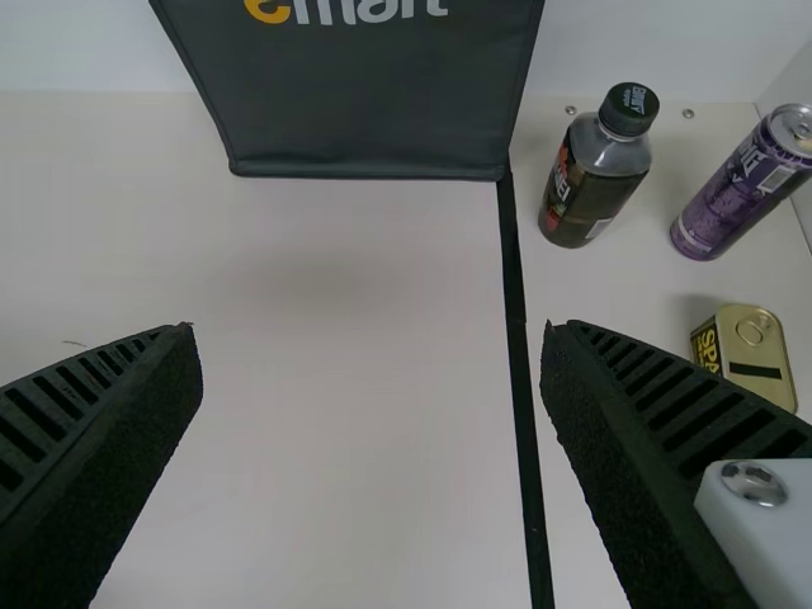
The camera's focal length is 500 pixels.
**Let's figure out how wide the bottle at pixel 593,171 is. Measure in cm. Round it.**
About 7 cm.

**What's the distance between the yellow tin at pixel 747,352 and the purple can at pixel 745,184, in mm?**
About 140 mm.

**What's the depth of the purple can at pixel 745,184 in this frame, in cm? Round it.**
About 41 cm.

